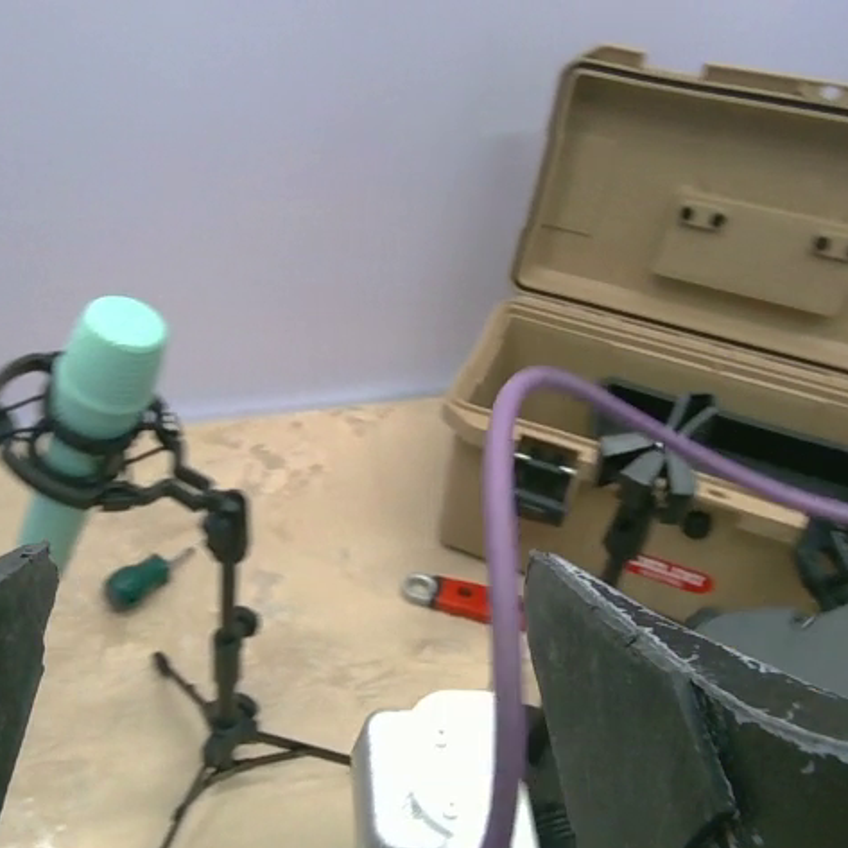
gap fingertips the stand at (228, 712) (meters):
0.385
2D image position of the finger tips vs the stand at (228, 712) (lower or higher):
higher
